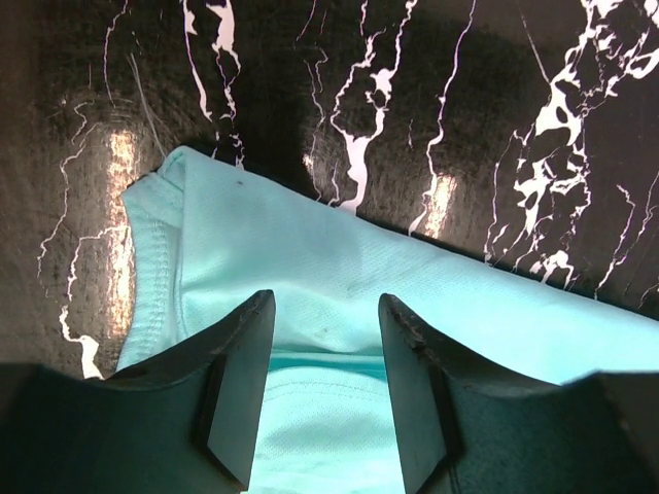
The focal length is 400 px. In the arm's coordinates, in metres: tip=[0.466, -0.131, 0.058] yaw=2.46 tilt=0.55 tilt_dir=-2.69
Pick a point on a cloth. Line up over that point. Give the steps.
Cloth: pixel (220, 234)
Where the gripper would land: (306, 264)
Offset right in the image ≈ -0.036 m
Offset up in the image ≈ 0.016 m
Image right, in the arm's axes = (cos(yaw), sin(yaw)) = (cos(2.46), sin(2.46)) = (-0.777, 0.630)
Image up, in the arm's axes = (-sin(yaw), cos(yaw)) = (-0.630, -0.777)
Move = offset right · image right + offset up · image up = -0.036 · (-0.777, 0.630) + 0.016 · (-0.630, -0.777) = (0.018, -0.035) m
Target = tip + move = (0.466, -0.131) + (0.018, -0.035) = (0.484, -0.166) m
Length of the move = √(0.018² + (-0.035)²) = 0.039 m
Already lined up (within 0.02 m)? 0.039 ≥ 0.02, so no
